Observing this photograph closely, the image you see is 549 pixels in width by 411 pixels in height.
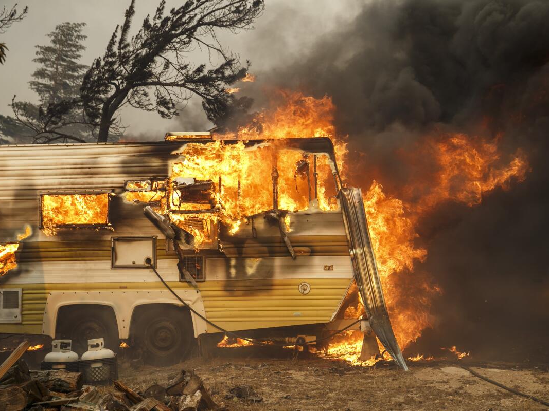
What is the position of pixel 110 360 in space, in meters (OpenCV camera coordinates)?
(-2.62, 2.48, 8.70)

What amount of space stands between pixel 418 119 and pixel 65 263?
9.34 m

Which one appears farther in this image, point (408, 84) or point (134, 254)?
point (408, 84)

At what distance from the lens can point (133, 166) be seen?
32.5 ft

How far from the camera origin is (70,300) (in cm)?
978

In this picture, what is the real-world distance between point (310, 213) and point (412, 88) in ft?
22.3

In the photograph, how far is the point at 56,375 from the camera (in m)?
6.74

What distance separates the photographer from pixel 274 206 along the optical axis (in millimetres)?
9602

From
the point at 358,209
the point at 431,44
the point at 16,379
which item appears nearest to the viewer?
the point at 16,379

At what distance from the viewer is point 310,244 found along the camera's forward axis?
31.3ft

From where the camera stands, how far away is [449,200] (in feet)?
39.9

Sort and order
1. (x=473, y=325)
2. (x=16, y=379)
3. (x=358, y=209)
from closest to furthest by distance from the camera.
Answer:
(x=16, y=379) < (x=358, y=209) < (x=473, y=325)

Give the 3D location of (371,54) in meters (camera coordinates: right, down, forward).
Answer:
(3.06, -4.79, 17.10)

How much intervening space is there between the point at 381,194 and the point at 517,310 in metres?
6.34

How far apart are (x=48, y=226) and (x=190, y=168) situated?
109 inches

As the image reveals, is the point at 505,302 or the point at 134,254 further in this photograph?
the point at 505,302

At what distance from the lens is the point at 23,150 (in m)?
10.1

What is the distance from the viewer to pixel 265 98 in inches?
700

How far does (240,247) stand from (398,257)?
3.07 meters

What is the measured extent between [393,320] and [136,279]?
5.10 metres

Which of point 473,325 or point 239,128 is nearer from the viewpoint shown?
point 473,325

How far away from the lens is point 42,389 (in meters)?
6.13

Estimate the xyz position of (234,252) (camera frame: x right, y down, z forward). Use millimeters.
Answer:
(-706, 839, 9670)
